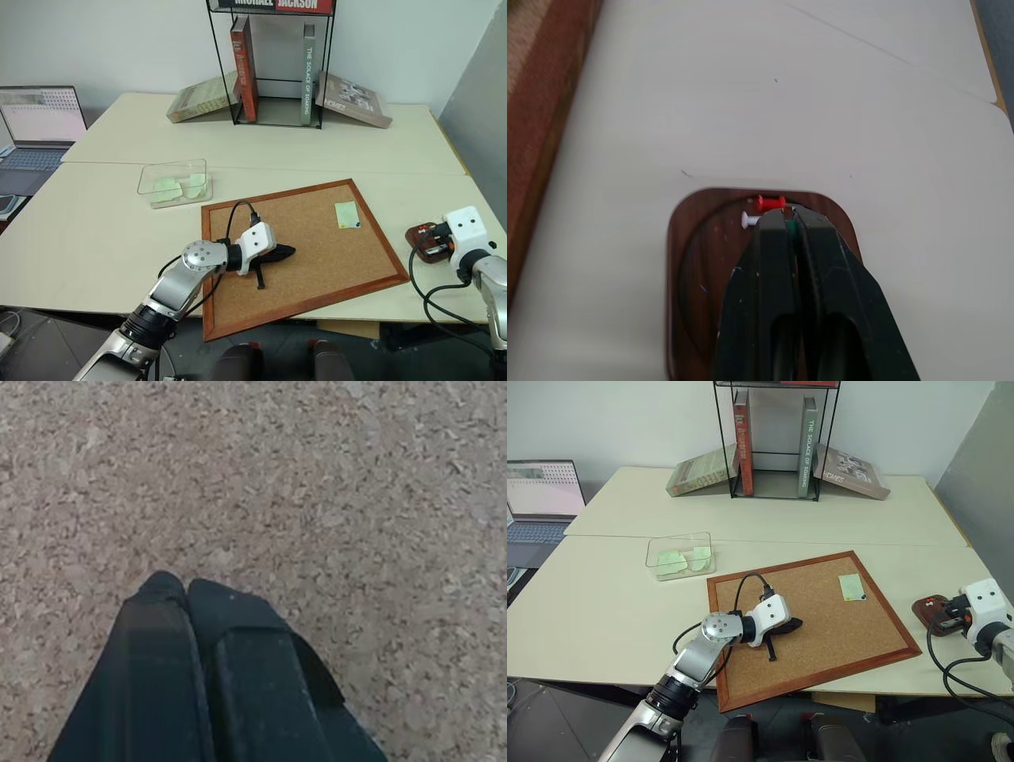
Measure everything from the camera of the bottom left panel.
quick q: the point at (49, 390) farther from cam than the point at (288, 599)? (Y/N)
Y
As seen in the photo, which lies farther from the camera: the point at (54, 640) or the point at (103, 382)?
the point at (103, 382)
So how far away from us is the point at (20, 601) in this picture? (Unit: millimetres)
about 107mm
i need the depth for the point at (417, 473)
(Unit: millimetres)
about 123mm
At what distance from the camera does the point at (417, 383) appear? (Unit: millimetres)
about 135mm
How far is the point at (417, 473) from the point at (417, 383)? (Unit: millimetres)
about 22mm
